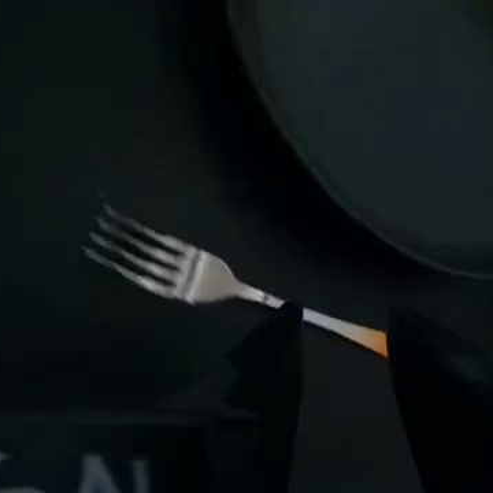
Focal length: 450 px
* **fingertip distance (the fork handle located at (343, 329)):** 9 centimetres
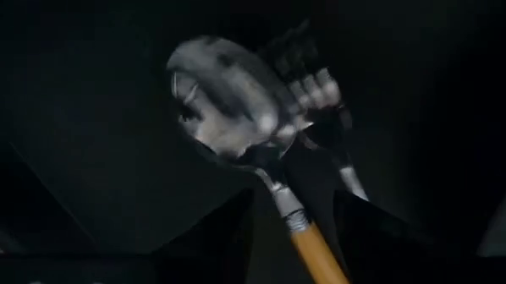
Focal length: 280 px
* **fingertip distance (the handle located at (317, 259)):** 5 centimetres
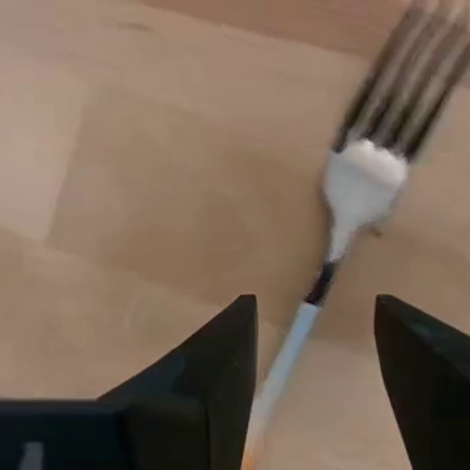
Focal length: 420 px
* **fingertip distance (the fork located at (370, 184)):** 4 centimetres
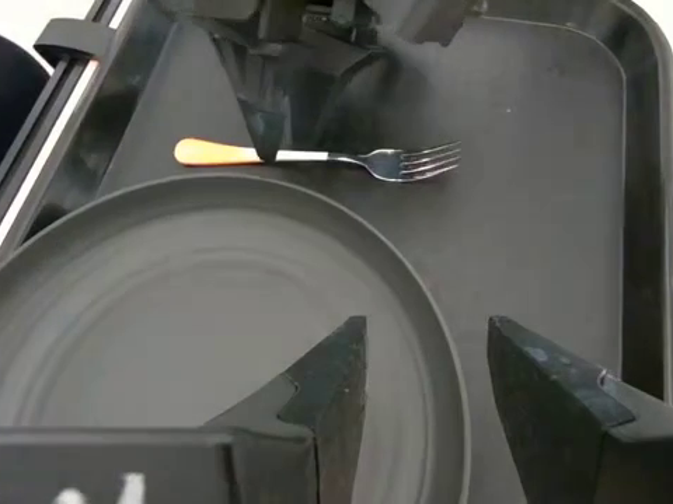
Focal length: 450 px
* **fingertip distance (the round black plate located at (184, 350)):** 18 centimetres
